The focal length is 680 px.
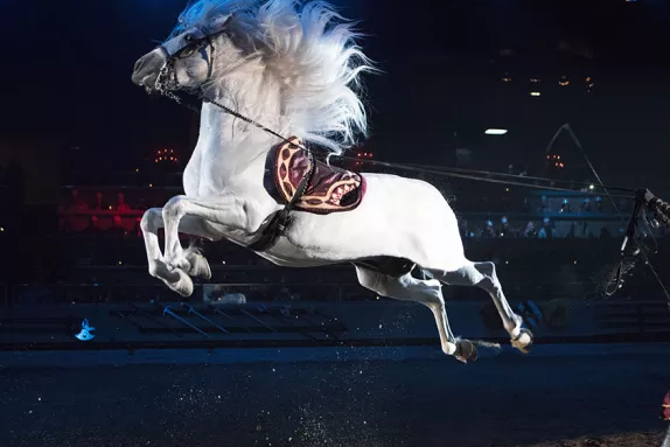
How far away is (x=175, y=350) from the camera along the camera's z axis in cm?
917

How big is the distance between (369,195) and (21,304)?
8.07 m

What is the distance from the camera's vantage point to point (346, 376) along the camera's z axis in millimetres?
7993

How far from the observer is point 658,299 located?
10.6 meters

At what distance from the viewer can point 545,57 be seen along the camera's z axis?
381 inches

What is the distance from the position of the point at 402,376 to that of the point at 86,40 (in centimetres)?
589

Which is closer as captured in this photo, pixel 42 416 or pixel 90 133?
pixel 42 416

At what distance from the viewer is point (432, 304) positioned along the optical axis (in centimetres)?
400

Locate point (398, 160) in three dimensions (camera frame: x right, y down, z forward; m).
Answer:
(1.05, -1.04, 11.10)

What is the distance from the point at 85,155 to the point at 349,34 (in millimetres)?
8104

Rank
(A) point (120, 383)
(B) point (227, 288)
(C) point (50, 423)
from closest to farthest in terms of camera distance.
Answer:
(C) point (50, 423), (A) point (120, 383), (B) point (227, 288)

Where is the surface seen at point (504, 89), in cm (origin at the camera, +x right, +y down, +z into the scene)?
(271, -214, 1071)

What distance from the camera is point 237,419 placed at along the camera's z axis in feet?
20.6

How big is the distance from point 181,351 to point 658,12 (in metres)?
7.92

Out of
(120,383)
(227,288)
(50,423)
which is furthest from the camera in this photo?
(227,288)

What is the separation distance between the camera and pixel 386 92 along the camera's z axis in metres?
10.4

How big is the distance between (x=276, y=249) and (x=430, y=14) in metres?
6.52

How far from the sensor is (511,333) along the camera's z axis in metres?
3.91

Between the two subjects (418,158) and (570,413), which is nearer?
(570,413)

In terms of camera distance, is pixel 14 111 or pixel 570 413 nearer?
pixel 570 413

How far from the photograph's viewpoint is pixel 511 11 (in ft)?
29.6

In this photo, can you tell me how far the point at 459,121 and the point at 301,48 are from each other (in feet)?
26.2

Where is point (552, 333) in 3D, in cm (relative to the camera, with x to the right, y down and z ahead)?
(322, 162, 992)
